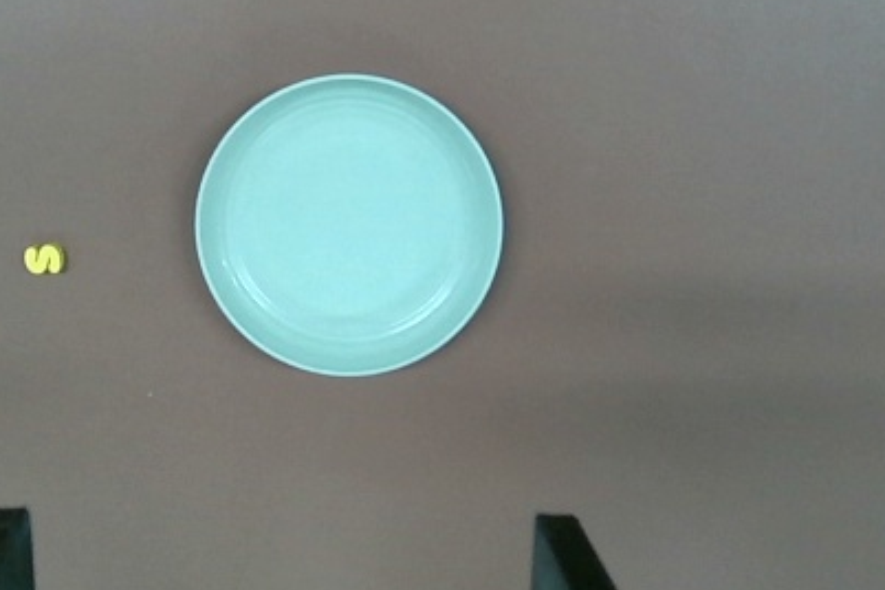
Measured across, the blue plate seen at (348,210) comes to 19.8cm.
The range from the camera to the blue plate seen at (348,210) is 56.7cm.
